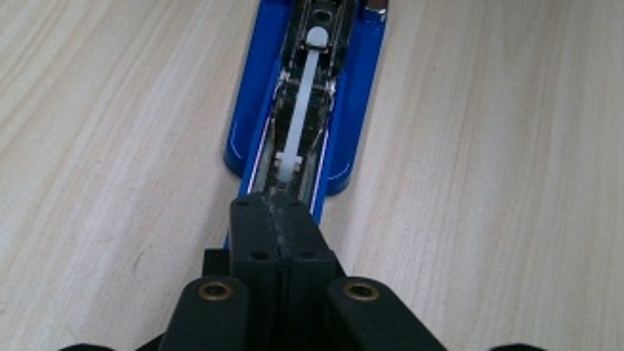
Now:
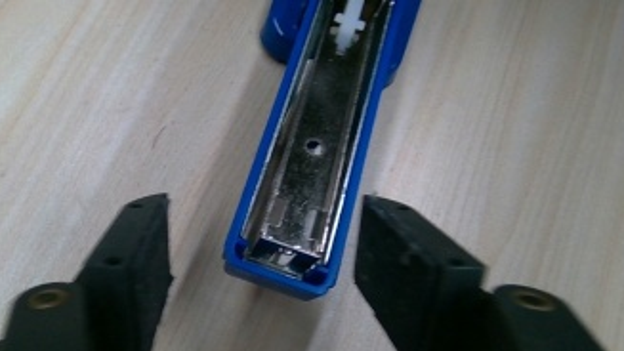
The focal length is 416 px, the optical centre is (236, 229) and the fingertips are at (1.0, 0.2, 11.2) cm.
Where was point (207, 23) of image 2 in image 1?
[176, 150]
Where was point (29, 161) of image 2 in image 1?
[25, 296]
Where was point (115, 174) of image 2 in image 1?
[100, 301]
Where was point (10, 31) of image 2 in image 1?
[6, 179]
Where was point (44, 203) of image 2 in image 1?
[39, 334]
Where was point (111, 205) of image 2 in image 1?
[98, 330]
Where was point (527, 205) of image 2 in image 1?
[489, 288]
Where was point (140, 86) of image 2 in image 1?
[119, 216]
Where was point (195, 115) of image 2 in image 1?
[169, 237]
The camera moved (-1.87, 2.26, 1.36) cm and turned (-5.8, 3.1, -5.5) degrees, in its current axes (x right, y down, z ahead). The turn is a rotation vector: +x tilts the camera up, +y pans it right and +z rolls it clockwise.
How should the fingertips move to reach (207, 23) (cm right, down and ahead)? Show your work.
Match in image 1: (176, 150)
Lens distortion: small
Corrected for the turn = (176, 150) rotated by (5.8, -3.1, 5.5) degrees = (161, 98)
Shift in y = 98 - 23 = 75 px
Pixels from centre = 98 - 229 = -131 px
Depth = (focal length · move down - pixels from centre · move ahead) / shift = (416 · 2.26 - (-131) · 1.36) / 75 = (940.16 - (-178.16)) / 75 = 1118.32 / 75 = 14.9 cm
Right of the camera = (x - centre x) · depth / focal length = (207 - 236) · 14.9 / 416 = -1.0 cm
Down from the camera = (y - centre y) · depth / focal length = (23 - 229) · 14.9 / 416 = -7.4 cm
From the fingertips = (right, down, depth) - fingertips = (-1.0, -7.4, 14.9) - (1.0, 0.2, 11.2) = (-2.0, -7.6, 3.7) cm
Between the fingers? no
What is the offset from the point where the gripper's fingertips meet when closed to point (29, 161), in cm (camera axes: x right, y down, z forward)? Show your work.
Match in image 1: (25, 296)
Lens distortion: small
Corrected for the turn = (25, 296) rotated by (5.8, -3.1, 5.5) degrees = (-6, 233)
Shift in y = 233 - 161 = 72 px
Pixels from centre = 233 - 229 = 4 px
Depth = (focal length · move down - pixels from centre · move ahead) / shift = (416 · 2.26 - 4 · 1.36) / 72 = (940.16 - 5.44) / 72 = 934.72 / 72 = 13.0 cm
Right of the camera = (x - centre x) · depth / focal length = (29 - 236) · 13.0 / 416 = -6.5 cm
Down from the camera = (y - centre y) · depth / focal length = (161 - 229) · 13.0 / 416 = -2.1 cm
From the fingertips = (right, down, depth) - fingertips = (-6.5, -2.1, 13.0) - (1.0, 0.2, 11.2) = (-7.5, -2.3, 1.8) cm
Between the fingers? no
